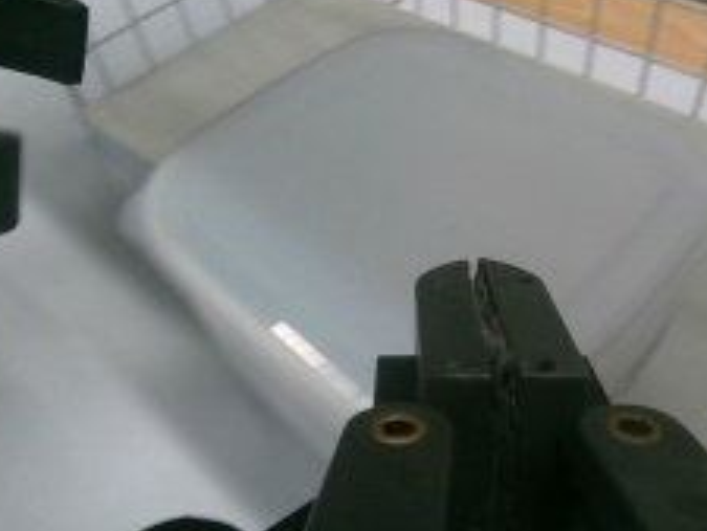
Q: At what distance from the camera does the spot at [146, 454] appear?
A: It's 22.4cm away.
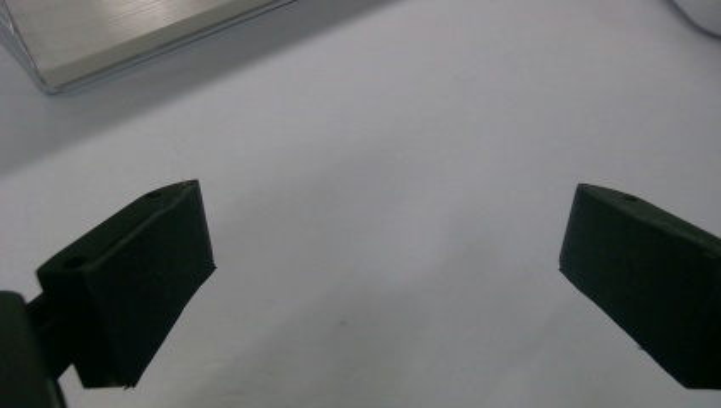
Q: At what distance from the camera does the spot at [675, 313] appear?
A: It's 6.6cm away.
